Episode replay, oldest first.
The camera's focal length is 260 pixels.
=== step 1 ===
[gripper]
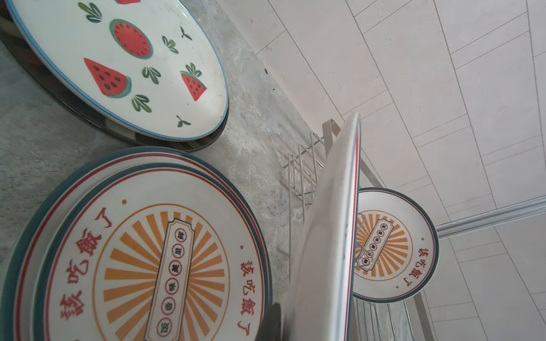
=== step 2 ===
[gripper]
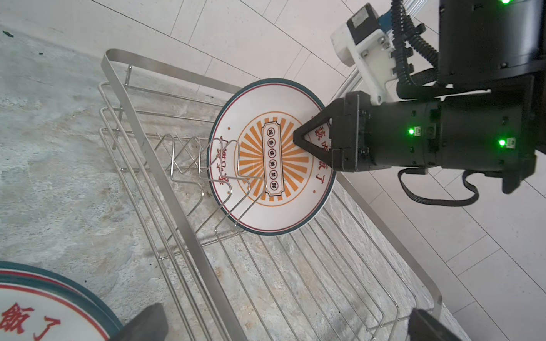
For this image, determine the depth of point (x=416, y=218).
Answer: 709 millimetres
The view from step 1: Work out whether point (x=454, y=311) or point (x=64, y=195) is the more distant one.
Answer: point (x=454, y=311)
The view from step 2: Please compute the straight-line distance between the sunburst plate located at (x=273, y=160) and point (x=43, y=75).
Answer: 321 millimetres
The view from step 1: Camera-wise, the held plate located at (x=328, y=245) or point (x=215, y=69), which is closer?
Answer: the held plate located at (x=328, y=245)
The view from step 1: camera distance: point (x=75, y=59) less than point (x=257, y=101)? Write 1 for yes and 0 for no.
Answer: 1
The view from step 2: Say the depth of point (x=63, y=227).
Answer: 243 millimetres
